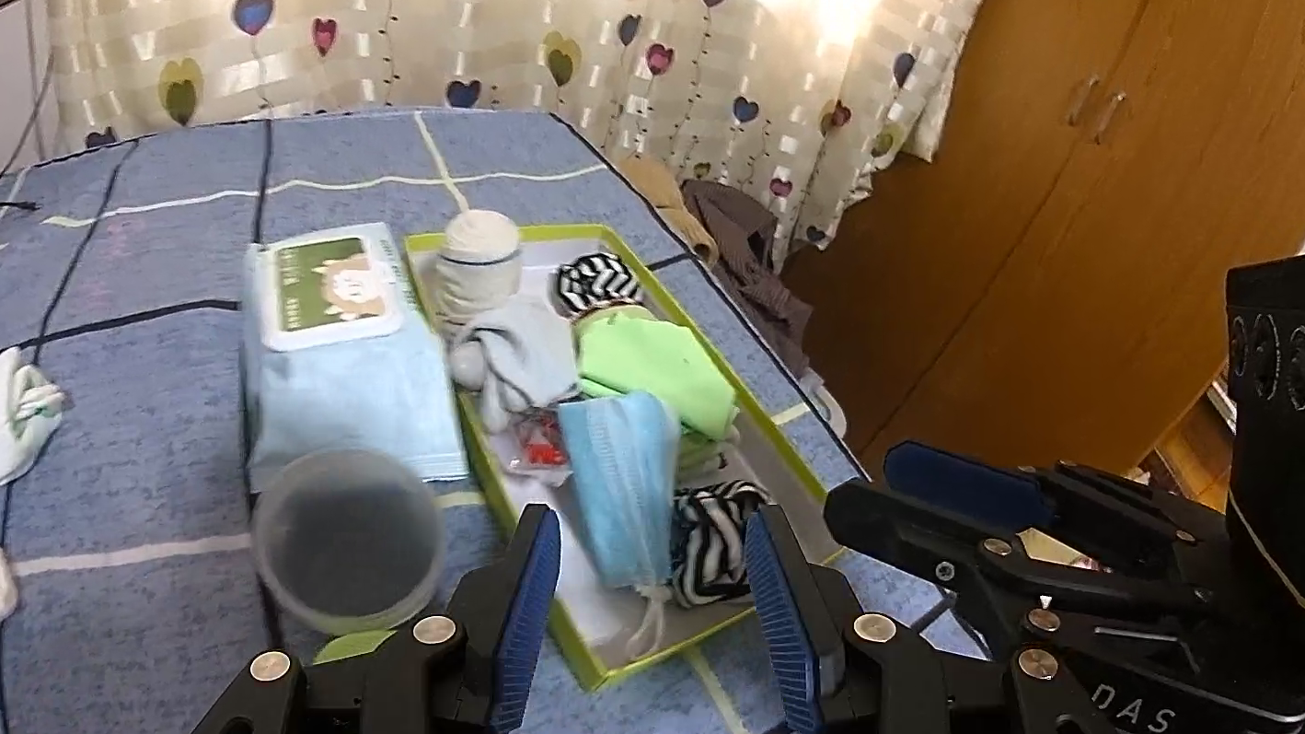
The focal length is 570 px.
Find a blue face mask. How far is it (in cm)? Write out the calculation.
Position in the image: (620, 487)
Edge pixels: (612, 394), (647, 589)
Apparent size = √((647 - 612)² + (589 - 394)²) = 198 px
Real size ≈ 8.6 cm
Depth = focal length · real size / apparent size = 570 · 8.6 / 198 = 24.8 cm
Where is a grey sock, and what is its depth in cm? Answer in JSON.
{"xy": [519, 349], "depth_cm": 25.9}
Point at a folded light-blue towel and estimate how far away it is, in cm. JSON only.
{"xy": [349, 413], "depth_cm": 20.5}
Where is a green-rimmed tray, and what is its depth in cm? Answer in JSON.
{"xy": [768, 454], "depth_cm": 31.1}
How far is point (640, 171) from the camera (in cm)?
70.0
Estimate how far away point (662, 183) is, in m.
0.70
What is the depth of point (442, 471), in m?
0.23
